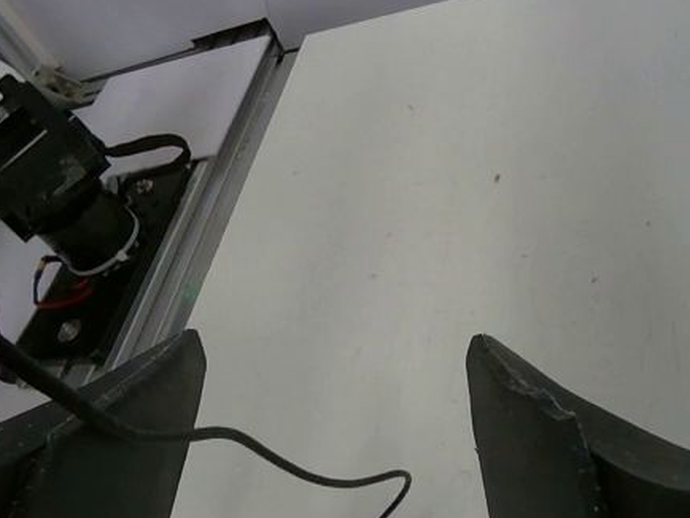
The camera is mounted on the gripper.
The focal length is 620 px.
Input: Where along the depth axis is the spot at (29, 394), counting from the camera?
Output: 443mm
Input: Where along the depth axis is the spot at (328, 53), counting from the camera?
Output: 602mm
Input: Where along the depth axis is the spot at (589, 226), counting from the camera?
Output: 356mm
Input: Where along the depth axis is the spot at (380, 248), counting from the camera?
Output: 406mm
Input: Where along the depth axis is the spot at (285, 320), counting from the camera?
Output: 397mm
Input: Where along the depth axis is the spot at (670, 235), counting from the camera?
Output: 331mm
